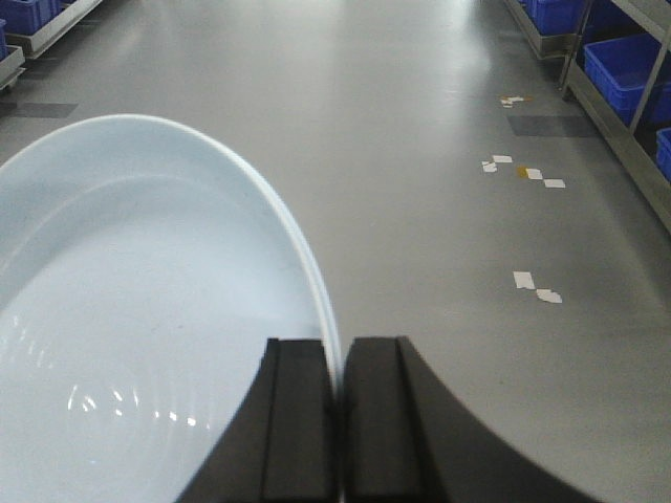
1. Tell me how far into the scene pixel (612, 347) sits, measured from the camera. Round it.
4 feet or so.
2. So how far is the plates at (148, 314) from pixel (612, 347)? Round it.
Straight line: 5 feet.
3. Kindly provide the distance between pixel (575, 227) and pixel (281, 325). Round it.
That's roughly 6 feet.
4. I'd like to know which is nearer the camera: pixel (356, 289) or the plates at (148, 314).
The plates at (148, 314) is the nearer one.
5. Compared with pixel (104, 103), is pixel (575, 227) farther from the camera? (Y/N)
N
